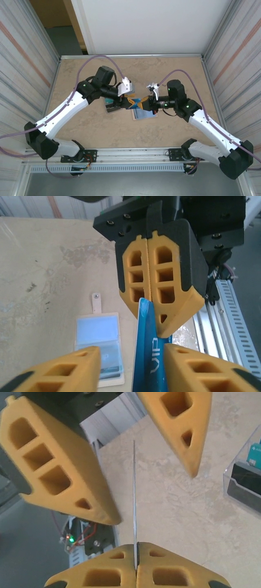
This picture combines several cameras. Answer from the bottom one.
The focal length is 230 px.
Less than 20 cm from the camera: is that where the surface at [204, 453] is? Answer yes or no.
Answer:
No.
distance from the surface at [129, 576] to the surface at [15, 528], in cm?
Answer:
~77.2 cm
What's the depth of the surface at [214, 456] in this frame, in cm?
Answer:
Roughly 44.6 cm from the viewpoint.
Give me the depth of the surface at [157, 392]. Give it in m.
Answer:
Roughly 0.083 m from the viewpoint.
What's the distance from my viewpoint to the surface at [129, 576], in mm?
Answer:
I'd say 68 mm.
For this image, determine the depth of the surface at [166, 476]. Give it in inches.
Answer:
19.3 in or so.
